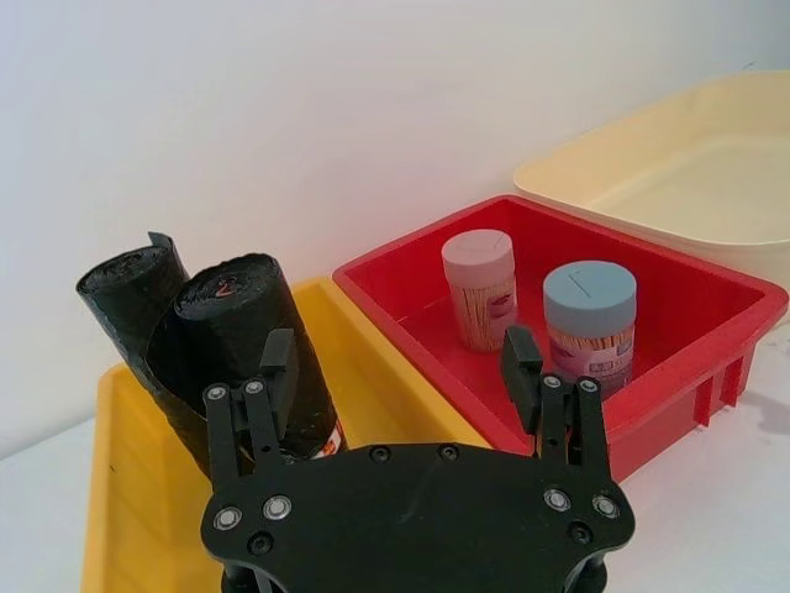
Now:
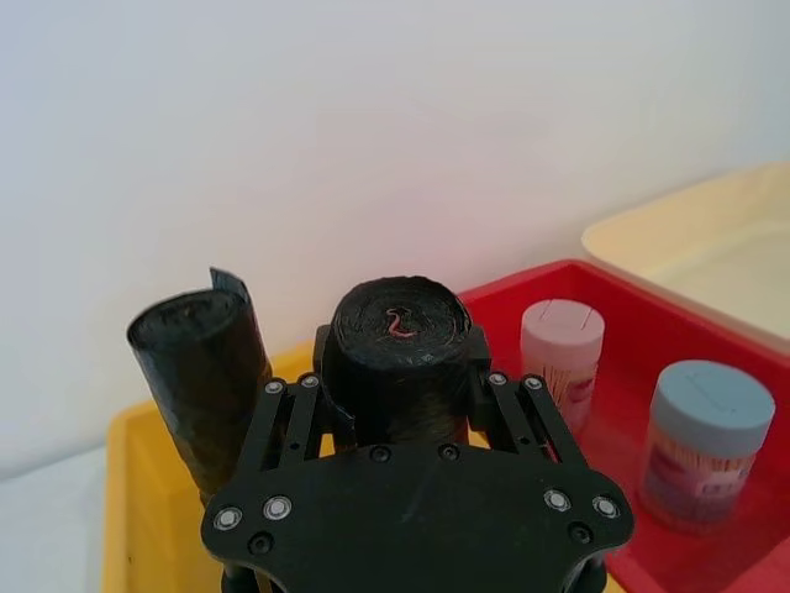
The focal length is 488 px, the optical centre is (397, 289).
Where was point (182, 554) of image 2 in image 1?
[170, 475]
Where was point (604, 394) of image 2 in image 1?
[536, 311]
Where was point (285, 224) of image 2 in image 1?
[231, 197]
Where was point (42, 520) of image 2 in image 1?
[62, 468]
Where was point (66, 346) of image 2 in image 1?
[60, 325]
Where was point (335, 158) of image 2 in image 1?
[265, 134]
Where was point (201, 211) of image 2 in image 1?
[154, 196]
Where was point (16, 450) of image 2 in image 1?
[36, 418]
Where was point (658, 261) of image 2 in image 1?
[600, 189]
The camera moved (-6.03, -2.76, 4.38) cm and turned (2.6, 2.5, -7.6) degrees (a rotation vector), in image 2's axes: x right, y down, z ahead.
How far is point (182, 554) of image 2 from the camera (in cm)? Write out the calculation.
Match in image 1: (170, 475)
Lens distortion: small
With the camera's turn undone = (170, 475) rotated by (-2.6, -2.5, 7.6) degrees = (114, 471)
Parallax in y = 471 - 554 = -83 px
Pixels from centre = 471 - 289 = 182 px
Depth = (focal length * move down - pixels from centre * move ahead) / parallax = (488 * (-2.76) - 182 * 4.38) / (-83) = (-1346.88 - 797.16) / (-83) = -2144.04 / (-83) = 25.8 cm
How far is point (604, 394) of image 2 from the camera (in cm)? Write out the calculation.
Match in image 1: (536, 311)
Lens distortion: small
With the camera's turn undone = (536, 311) rotated by (-2.6, -2.5, 7.6) degrees = (508, 350)
Parallax in x = 508 - 604 = -96 px
Pixels from centre = 508 - 397 = 111 px
Depth = (focal length * move right - pixels from centre * move ahead) / parallax = (488 * (-6.03) - 111 * 4.38) / (-96) = (-2942.64 - 486.18) / (-96) = -3428.82 / (-96) = 35.7 cm
